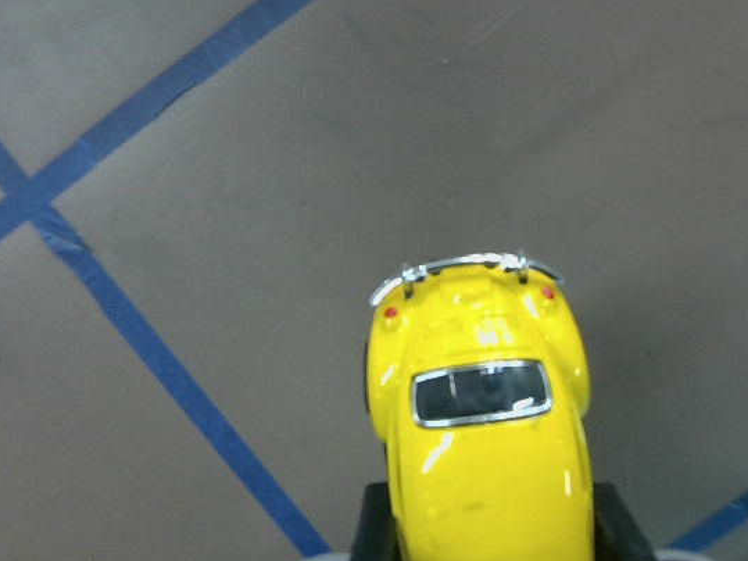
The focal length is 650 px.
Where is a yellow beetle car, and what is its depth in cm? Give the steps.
Pixel: (478, 364)
Opposite edges: (383, 441), (583, 434)
Apparent size = sqrt((583 - 383)**2 + (441 - 434)**2) = 200 px
Real size ~ 4.0 cm
Distance = focal length * real size / apparent size = 650 * 4.0 / 200 = 13.0 cm
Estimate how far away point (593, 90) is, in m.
0.21
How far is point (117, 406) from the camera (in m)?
0.23
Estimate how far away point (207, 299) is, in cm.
22.0
